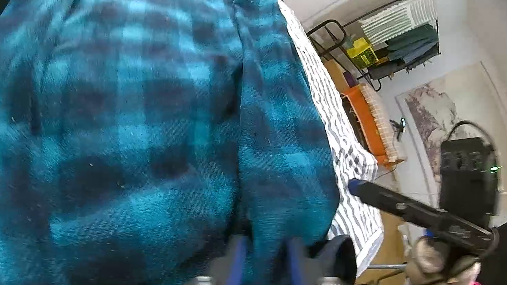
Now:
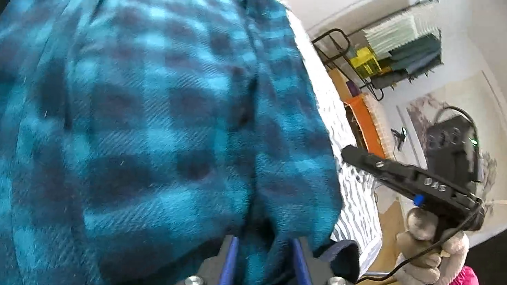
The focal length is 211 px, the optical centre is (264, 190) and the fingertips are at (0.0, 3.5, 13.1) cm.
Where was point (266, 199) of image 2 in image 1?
[253, 196]
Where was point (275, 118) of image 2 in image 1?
[262, 107]
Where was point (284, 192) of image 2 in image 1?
[273, 188]
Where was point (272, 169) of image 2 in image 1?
[258, 163]
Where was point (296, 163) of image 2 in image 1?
[286, 155]
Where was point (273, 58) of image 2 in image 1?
[261, 45]
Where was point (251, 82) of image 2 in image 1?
[236, 70]
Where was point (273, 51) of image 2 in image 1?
[262, 38]
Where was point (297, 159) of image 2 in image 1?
[288, 152]
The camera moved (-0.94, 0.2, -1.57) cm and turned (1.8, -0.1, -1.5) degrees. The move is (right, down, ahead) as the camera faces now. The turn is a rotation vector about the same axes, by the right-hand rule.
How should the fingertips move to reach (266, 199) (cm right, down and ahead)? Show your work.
Same point in image 1: (253, 196)
Lens distortion: small
Without the rotation = (253, 196) rotated by (-1.8, 0.1, 1.5) degrees = (253, 202)
Disparity in x = 253 - 266 = -13 px
Pixels from centre = 253 - 264 = -11 px
Depth = (focal length * move right - pixels from centre * move ahead) / disparity = (211 * (-0.94) - (-11) * (-1.57)) / (-13) = (-198.34 - 17.27) / (-13) = -215.61 / (-13) = 16.6 cm
Right of the camera = (x - centre x) * depth / focal length = (266 - 264) * 16.6 / 211 = 0.2 cm
Down from the camera = (y - centre y) * depth / focal length = (199 - 190) * 16.6 / 211 = 0.7 cm
Offset = (right, down, depth) - fingertips = (0.2, 0.7, 16.6) - (0.0, 3.5, 13.1) = (0.2, -2.8, 3.5) cm
Between the fingers? no
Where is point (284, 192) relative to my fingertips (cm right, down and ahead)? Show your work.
Same point in image 1: (273, 188)
Lens distortion: small
Without the rotation = (273, 188) rotated by (-1.8, 0.1, 1.5) degrees = (273, 195)
Disparity in x = 273 - 284 = -11 px
Pixels from centre = 273 - 264 = 9 px
Depth = (focal length * move right - pixels from centre * move ahead) / disparity = (211 * (-0.94) - 9 * (-1.57)) / (-11) = (-198.34 - (-14.13)) / (-11) = -184.21 / (-11) = 16.7 cm
Right of the camera = (x - centre x) * depth / focal length = (284 - 264) * 16.7 / 211 = 1.6 cm
Down from the camera = (y - centre y) * depth / focal length = (192 - 190) * 16.7 / 211 = 0.2 cm
Offset = (right, down, depth) - fingertips = (1.6, 0.2, 16.7) - (0.0, 3.5, 13.1) = (1.6, -3.3, 3.6) cm
Between the fingers? no
